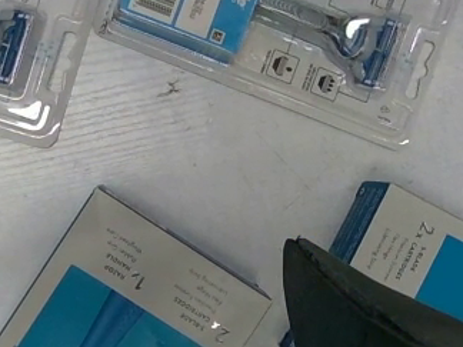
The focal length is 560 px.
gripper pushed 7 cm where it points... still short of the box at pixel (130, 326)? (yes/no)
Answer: No.
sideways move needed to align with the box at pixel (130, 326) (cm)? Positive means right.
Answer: -0.8
